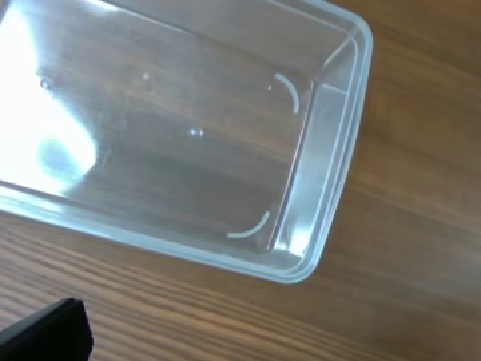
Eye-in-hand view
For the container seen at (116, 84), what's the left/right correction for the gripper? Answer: 14.3 centimeters to the left to line up with the container seen at (116, 84).
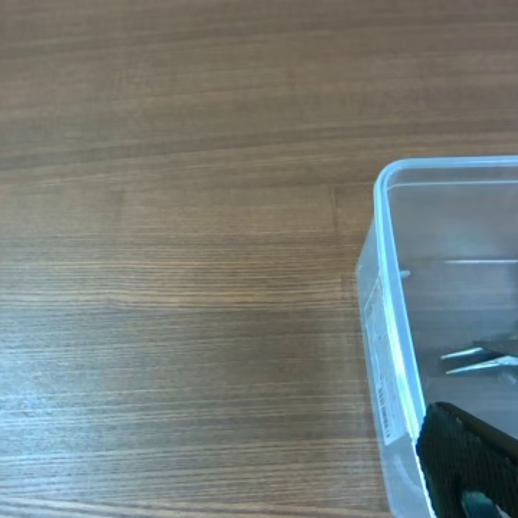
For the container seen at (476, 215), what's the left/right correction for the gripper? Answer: 16.5 centimeters to the right to line up with the container seen at (476, 215).
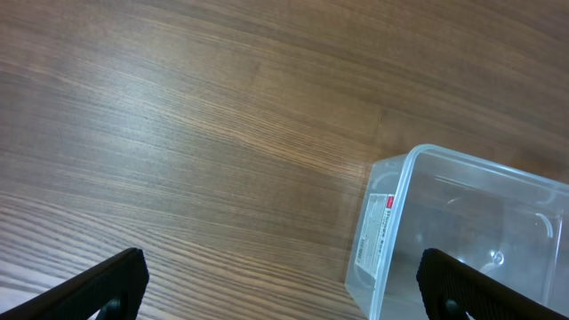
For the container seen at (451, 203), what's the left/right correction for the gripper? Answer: 21.5 centimeters to the right to line up with the container seen at (451, 203).
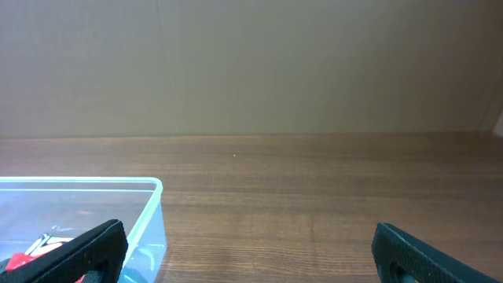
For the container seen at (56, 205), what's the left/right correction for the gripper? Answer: 24.3 centimeters to the left to line up with the container seen at (56, 205).
